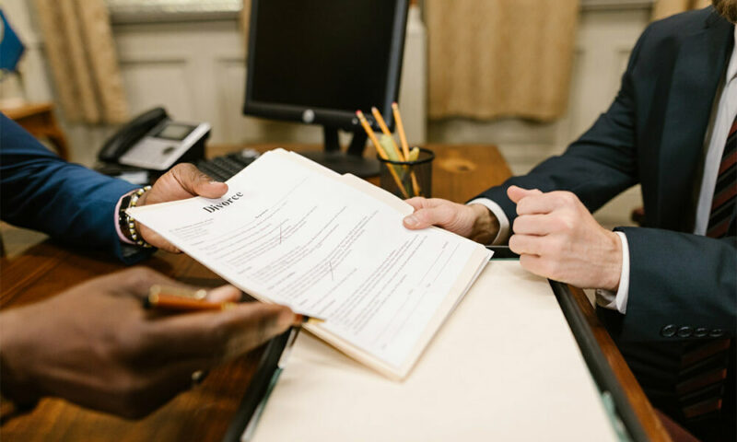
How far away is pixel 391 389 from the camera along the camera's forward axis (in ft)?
1.26

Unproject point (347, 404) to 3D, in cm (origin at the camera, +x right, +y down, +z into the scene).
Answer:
(-2, 15, 37)

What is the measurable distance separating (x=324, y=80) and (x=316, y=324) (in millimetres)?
822

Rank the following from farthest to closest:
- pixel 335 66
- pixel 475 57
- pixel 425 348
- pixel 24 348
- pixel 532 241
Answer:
pixel 475 57
pixel 335 66
pixel 532 241
pixel 425 348
pixel 24 348

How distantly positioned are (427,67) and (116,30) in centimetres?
143

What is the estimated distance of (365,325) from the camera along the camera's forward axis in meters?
0.42

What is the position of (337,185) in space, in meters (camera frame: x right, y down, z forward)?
(-0.04, -0.05, 0.60)

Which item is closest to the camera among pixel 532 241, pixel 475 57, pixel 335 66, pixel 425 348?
pixel 425 348

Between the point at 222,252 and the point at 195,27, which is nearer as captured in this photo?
the point at 222,252

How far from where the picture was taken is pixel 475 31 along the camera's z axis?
187 centimetres

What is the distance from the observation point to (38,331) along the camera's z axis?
328mm

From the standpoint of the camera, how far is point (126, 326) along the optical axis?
31 centimetres

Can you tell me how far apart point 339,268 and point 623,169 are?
74 cm

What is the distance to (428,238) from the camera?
56 centimetres

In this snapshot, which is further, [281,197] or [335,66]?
[335,66]

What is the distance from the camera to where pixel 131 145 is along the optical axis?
118 cm

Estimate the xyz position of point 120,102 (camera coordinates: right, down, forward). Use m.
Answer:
(-1.14, -0.54, 2.13)

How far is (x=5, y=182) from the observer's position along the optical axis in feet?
2.45

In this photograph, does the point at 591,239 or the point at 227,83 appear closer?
the point at 591,239

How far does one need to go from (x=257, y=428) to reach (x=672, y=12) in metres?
2.00

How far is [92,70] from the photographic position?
2.09 meters

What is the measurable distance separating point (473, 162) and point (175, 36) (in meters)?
1.64

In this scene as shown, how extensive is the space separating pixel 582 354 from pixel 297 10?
102 cm
